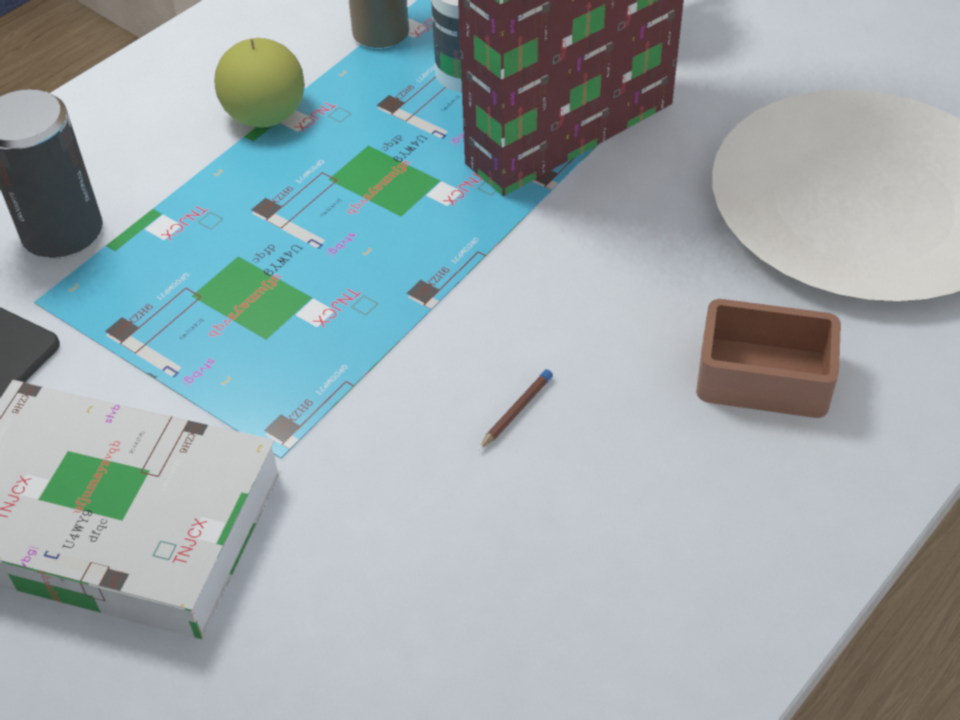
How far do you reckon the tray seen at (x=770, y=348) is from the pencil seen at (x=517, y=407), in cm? around 19.5 centimeters
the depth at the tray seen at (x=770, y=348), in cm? around 98.6 centimeters
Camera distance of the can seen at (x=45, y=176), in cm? around 100.1 centimeters
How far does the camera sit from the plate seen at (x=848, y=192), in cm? around 109.1 centimeters
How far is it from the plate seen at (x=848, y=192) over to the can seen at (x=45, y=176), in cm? around 62.9 centimeters
